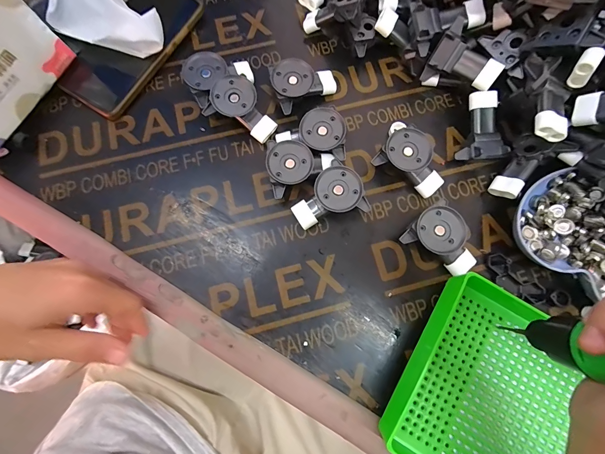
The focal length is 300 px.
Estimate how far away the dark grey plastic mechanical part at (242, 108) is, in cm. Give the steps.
Opposite edges: (213, 84), (276, 129)
Real span ≈ 7.7 cm
Span in the image = √((276 - 213)² + (129 - 84)²) = 77 px
Distance = focal length × real span / span in the image = 300 × 7.7 / 77 = 30.0 cm
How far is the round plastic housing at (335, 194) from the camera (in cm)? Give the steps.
Opposite edges: (290, 208), (363, 186)
Real span ≈ 7.2 cm
Span in the image = √((363 - 290)² + (208 - 186)²) = 76 px
Distance = focal length × real span / span in the image = 300 × 7.2 / 76 = 28.4 cm
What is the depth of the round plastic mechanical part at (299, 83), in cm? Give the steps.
Opposite edges: (276, 98), (331, 72)
Real span ≈ 6.2 cm
Span in the image = √((331 - 276)² + (98 - 72)²) = 61 px
Distance = focal length × real span / span in the image = 300 × 6.2 / 61 = 30.5 cm
